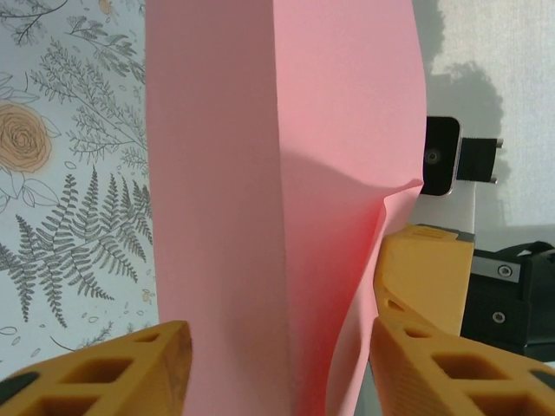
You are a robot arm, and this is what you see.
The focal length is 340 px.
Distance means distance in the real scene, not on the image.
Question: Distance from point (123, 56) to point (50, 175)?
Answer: 12.9 cm

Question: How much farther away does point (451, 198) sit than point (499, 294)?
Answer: 2.4 cm

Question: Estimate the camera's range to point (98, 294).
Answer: 24.7 cm

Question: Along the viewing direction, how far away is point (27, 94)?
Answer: 20.3 cm

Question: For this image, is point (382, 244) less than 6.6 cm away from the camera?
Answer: no

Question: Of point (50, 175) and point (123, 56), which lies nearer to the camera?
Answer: point (50, 175)

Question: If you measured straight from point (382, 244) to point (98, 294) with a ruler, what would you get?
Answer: 22.2 cm

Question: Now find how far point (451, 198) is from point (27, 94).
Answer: 25.1 cm

